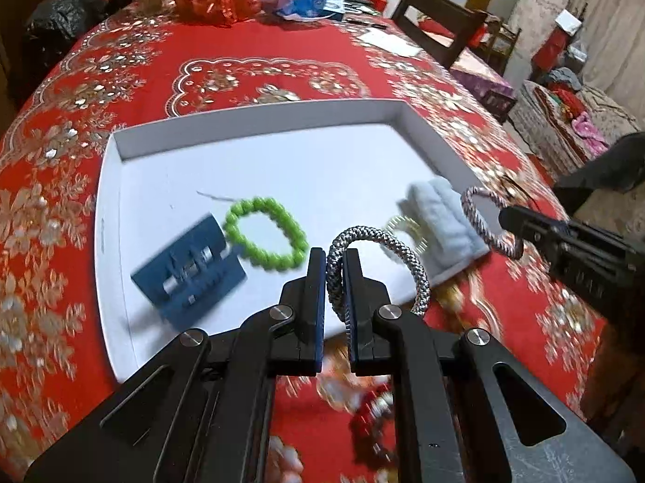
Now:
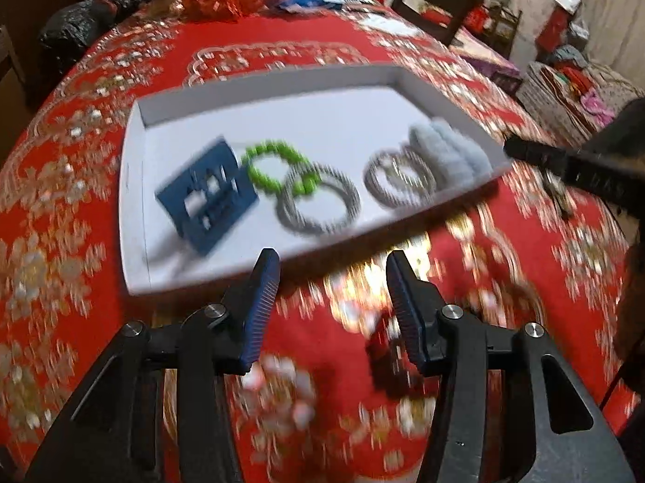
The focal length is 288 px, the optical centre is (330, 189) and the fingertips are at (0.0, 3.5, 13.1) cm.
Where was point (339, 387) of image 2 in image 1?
[323, 459]
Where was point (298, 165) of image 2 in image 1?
[287, 231]
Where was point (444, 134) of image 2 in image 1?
[443, 196]
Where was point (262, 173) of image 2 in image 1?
[248, 240]
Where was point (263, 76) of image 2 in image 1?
[253, 107]
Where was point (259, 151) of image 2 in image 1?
[245, 210]
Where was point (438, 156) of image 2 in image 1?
[436, 223]
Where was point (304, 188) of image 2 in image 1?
[293, 260]
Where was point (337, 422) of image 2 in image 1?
out of view
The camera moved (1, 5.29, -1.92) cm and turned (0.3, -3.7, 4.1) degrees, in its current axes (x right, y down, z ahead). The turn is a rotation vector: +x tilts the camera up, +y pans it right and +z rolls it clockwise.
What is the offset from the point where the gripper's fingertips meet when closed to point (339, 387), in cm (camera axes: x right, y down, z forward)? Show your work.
Match in image 1: (323, 459)
Lens distortion: too large to triangulate
Estimated depth ≈ 13.4 cm
Right of the camera ≈ 0.5 cm
Down from the camera ≈ 11.1 cm
Offset = (right, down, depth) − fingertips = (0.5, 11.1, 13.4) − (0.0, 3.5, 13.1) = (0.5, 7.6, 0.3) cm
Between the fingers? no
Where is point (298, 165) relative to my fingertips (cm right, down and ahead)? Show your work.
Match in image 1: (287, 231)
Lens distortion: small
Without the rotation = (287, 231) rotated by (-0.3, 3.7, -4.1) degrees = (309, 235)
Shift in y = 235 − 165 = 70 px
Pixels from centre = 235 − 189 = 46 px
Depth = (focal length × move down − pixels from centre × move ahead) ÷ shift = (288 × 5.29 − 46 × (-1.92)) ÷ 70 = (1523.52 − (-88.32)) ÷ 70 = 1611.84 ÷ 70 = 23.0 cm
Right of the camera = (x − centre x) × depth ÷ focal length = (298 − 330) × 23.0 ÷ 288 = -2.6 cm
Down from the camera = (y − centre y) × depth ÷ focal length = (165 − 189) × 23.0 ÷ 288 = -1.9 cm
Offset = (right, down, depth) − fingertips = (-2.6, -1.9, 23.0) − (0.0, 3.5, 13.1) = (-2.6, -5.4, 9.9) cm
Between the fingers? no
